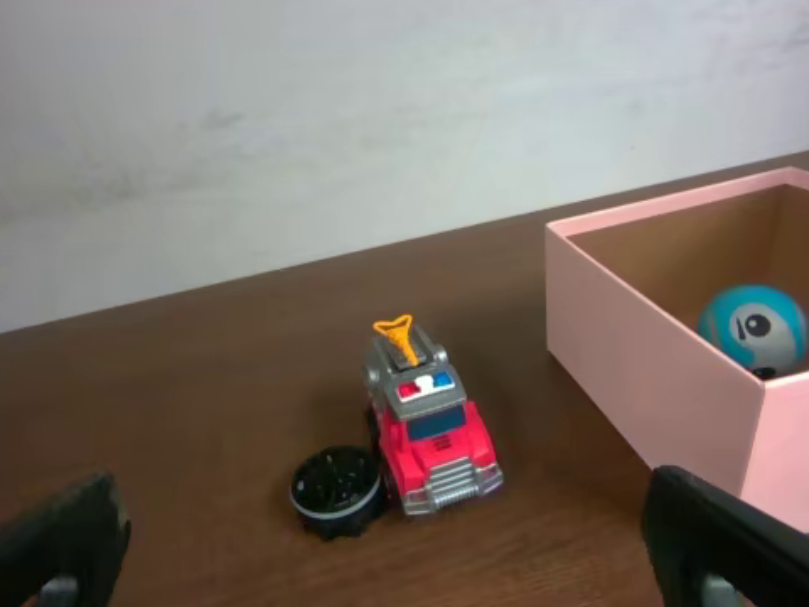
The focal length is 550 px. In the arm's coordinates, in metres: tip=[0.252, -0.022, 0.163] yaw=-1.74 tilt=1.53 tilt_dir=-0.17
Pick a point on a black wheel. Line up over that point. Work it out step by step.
Black wheel: at (337, 486)
Going straight down, the gripper lands: below the picture
Offset right in the picture ≈ -0.051 m
Offset up in the picture ≈ 0.152 m
Picture right, in the arm's axes = (cos(yaw), sin(yaw)) = (cos(-1.74), sin(-1.74)) = (-0.168, -0.986)
Picture up, in the arm's axes = (-sin(yaw), cos(yaw)) = (0.986, -0.168)
Move = offset right × picture right + offset up × picture up = -0.051 × (-0.168, -0.986) + 0.152 × (0.986, -0.168) = (0.158, 0.025) m
Target = tip + move = (0.252, -0.022) + (0.158, 0.025) = (0.410, 0.003) m
Length of the move = √(0.158² + 0.025²) = 0.160 m
Lined up already (within 0.02 m)? 0.160 ≥ 0.02, so no
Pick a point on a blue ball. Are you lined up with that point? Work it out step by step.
Blue ball: at (752, 322)
Going straight down, the gripper lands: below the picture
Offset right in the picture ≈ 0.192 m
Offset up in the picture ≈ 0.196 m
Picture right, in the arm's axes = (cos(yaw), sin(yaw)) = (cos(-1.74), sin(-1.74)) = (-0.168, -0.986)
Picture up, in the arm's axes = (-sin(yaw), cos(yaw)) = (0.986, -0.168)
Move = offset right × picture right + offset up × picture up = 0.192 × (-0.168, -0.986) + 0.196 × (0.986, -0.168) = (0.161, -0.222) m
Target = tip + move = (0.252, -0.022) + (0.161, -0.222) = (0.413, -0.244) m
Length of the move = √(0.161² + (-0.222)²) = 0.274 m
Lined up (within 0.02 m)? 0.274 ≥ 0.02, so no
